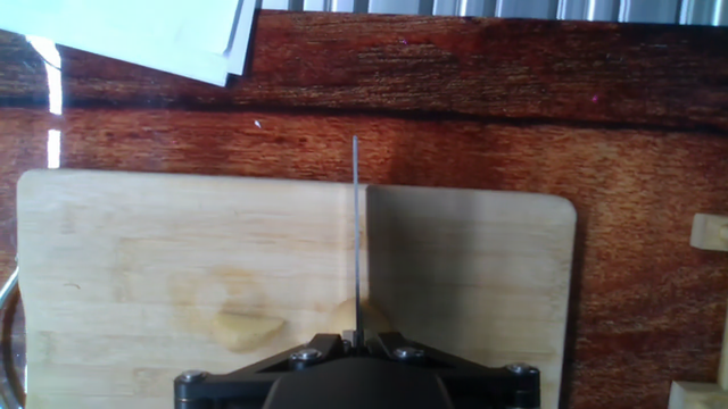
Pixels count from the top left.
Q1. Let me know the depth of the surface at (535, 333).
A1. Roughly 316 millimeters.

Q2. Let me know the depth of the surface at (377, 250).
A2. Roughly 310 millimeters.

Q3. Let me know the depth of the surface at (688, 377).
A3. Roughly 339 millimeters.

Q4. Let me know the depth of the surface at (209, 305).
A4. Roughly 310 millimeters.

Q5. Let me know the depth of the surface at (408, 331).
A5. Roughly 314 millimeters.

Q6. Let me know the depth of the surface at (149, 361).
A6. Roughly 313 millimeters.

